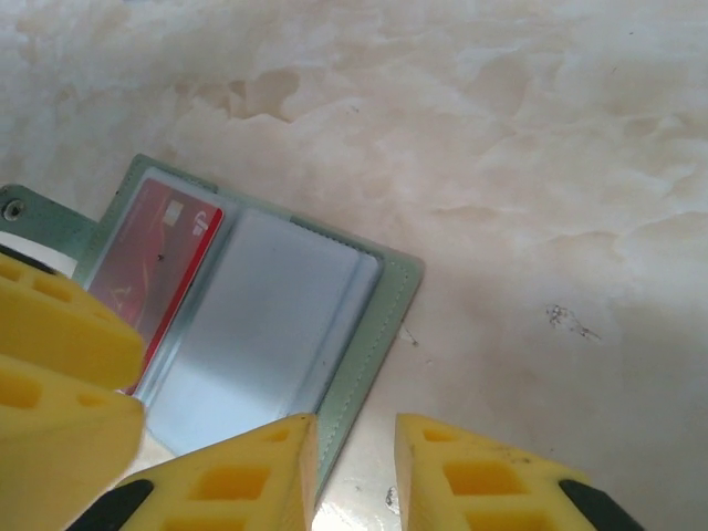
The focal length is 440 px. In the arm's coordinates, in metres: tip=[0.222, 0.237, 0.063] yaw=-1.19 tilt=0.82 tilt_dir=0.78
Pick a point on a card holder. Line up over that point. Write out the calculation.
Card holder: at (288, 332)
Going straight down, the gripper lands at: (419, 422)
Error right in the picture ≈ -0.045 m
Error up in the picture ≈ 0.030 m
Picture right, in the arm's axes = (cos(yaw), sin(yaw)) = (cos(-1.19), sin(-1.19)) = (0.372, -0.928)
Picture up, in the arm's axes = (-sin(yaw), cos(yaw)) = (0.928, 0.372)
Move = error right × picture right + error up × picture up = -0.045 × (0.372, -0.928) + 0.030 × (0.928, 0.372) = (0.011, 0.053) m
New position = tip + move = (0.222, 0.237) + (0.011, 0.053) = (0.233, 0.290) m
Distance to move = √(0.011² + 0.053²) = 0.054 m
Already lined up (within 0.02 m)? 0.054 ≥ 0.02, so no
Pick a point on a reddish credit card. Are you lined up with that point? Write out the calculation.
Reddish credit card: at (155, 271)
Going straight down, the gripper lands at: (419, 422)
Error right in the picture ≈ -0.111 m
Error up in the picture ≈ 0.059 m
Picture right, in the arm's axes = (cos(yaw), sin(yaw)) = (cos(-1.19), sin(-1.19)) = (0.372, -0.928)
Picture up, in the arm's axes = (-sin(yaw), cos(yaw)) = (0.928, 0.372)
Move = error right × picture right + error up × picture up = -0.111 × (0.372, -0.928) + 0.059 × (0.928, 0.372) = (0.013, 0.125) m
New position = tip + move = (0.222, 0.237) + (0.013, 0.125) = (0.235, 0.362) m
Distance to move = √(0.013² + 0.125²) = 0.126 m
Lined up (within 0.02 m)? 0.126 ≥ 0.02, so no
